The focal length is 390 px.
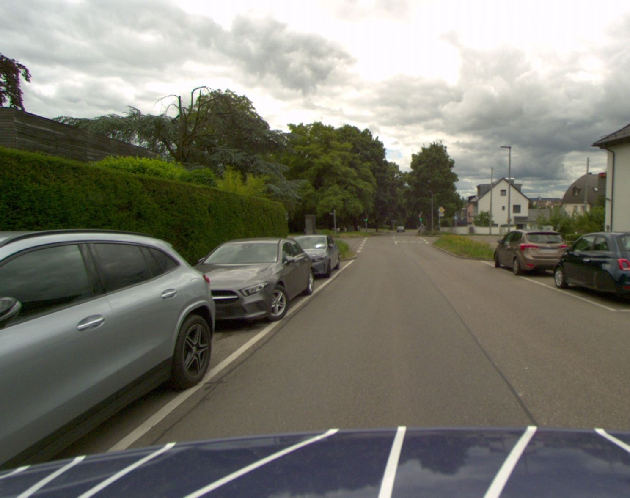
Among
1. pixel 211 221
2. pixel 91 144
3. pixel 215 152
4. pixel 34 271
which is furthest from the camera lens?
pixel 215 152

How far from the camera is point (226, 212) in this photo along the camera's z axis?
13.1 meters

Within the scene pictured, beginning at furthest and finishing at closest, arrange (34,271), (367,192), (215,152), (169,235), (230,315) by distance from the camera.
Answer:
(367,192), (215,152), (169,235), (230,315), (34,271)

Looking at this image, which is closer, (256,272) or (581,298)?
(256,272)

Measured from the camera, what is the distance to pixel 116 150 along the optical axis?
17.0m

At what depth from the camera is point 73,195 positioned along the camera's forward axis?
761cm

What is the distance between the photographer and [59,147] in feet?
45.0

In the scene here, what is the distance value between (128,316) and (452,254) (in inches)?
817

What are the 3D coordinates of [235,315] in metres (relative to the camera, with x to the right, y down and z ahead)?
(-1.08, 0.98, 6.29)

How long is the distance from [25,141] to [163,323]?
36.6ft

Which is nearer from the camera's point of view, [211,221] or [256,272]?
[256,272]

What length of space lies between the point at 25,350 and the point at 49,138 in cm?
1266

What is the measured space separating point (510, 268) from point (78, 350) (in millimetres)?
12721

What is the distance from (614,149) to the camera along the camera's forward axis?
18.8 m

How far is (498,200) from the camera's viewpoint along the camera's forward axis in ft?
182

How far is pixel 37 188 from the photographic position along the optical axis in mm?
6912

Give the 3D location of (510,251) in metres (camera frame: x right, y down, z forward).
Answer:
(6.97, 0.13, 12.45)

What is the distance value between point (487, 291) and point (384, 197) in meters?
52.0

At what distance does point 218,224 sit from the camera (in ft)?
41.2

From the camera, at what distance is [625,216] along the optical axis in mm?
18134

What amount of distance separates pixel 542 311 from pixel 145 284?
6846mm

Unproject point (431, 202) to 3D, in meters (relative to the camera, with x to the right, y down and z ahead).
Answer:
(17.01, -6.54, 52.49)

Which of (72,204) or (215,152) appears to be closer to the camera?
(72,204)
